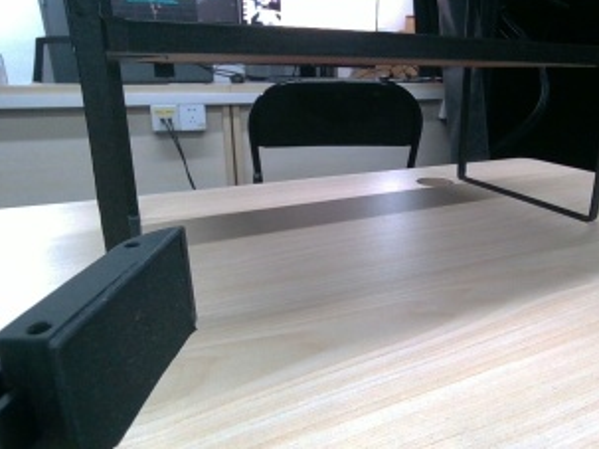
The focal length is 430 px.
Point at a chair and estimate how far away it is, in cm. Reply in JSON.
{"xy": [333, 119], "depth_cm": 103.4}
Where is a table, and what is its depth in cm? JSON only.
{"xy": [412, 301], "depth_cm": 26.6}
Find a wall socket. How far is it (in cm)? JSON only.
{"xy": [180, 119], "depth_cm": 146.0}
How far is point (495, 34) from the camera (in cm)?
153.3
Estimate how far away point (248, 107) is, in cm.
156.4
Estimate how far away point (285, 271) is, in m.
0.309
